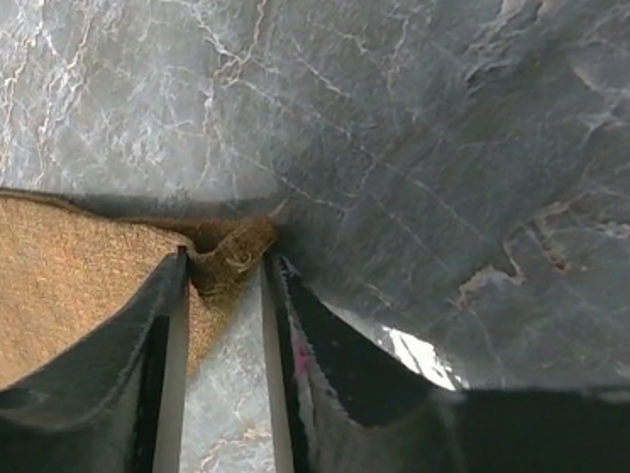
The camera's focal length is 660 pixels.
camera to the point at (307,165) distance pls
Roughly is fine. -> 14 cm.
Please report the distance between the lens and the point at (261,146). Roughly is fine. -> 14 cm.
Depth of the point at (617,226) from the viewer? Roughly is fine. -> 11 cm.
How far from the point at (261,146) is the point at (598,350)? Roughly is fine. -> 7 cm.
The point at (598,350) vs the point at (329,370): is the first one farther from the camera? Write 1 for yes and 0 for no. -> 1
How far into the scene is the point at (19,11), counting from the camera? Roughly is fine. -> 17 cm.
Distance of the point at (193,419) from the lens? Roughly is fine. -> 20 cm.
The point at (193,419) to the point at (19,11), how far? Roughly is fine. -> 13 cm.
